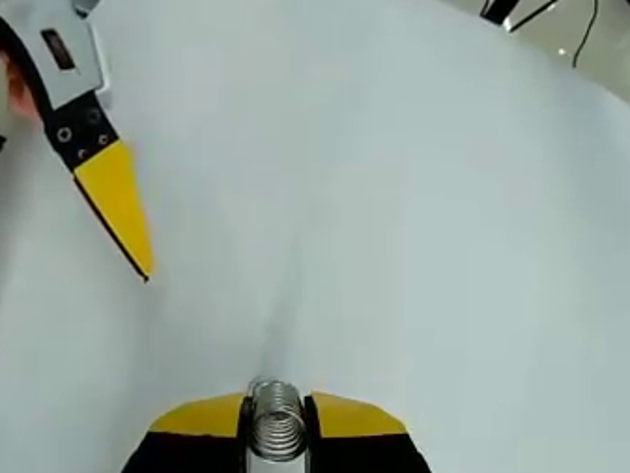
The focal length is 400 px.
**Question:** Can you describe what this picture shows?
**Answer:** A gripper with yellow and black fingers holds a metal coil spring over a pale, plain surface, while another yellow-tipped black and grey device reaches in from the upper left.

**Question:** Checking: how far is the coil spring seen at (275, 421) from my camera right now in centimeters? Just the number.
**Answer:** 9.9

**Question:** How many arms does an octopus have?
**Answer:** Eight arms

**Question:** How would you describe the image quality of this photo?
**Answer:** The picture is fairly bright but somewhat soft and low in detail.

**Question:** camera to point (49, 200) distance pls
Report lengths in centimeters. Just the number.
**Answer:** 18.7

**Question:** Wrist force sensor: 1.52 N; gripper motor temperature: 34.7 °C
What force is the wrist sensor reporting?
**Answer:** The wrist sensor is reporting 1.52 N.

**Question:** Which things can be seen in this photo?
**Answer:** A metal spring, yellow and black gripper fingers, a second yellow-tipped device, a pale surface and a dark cable are in view.

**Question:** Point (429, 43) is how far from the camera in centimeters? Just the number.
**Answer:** 29.6

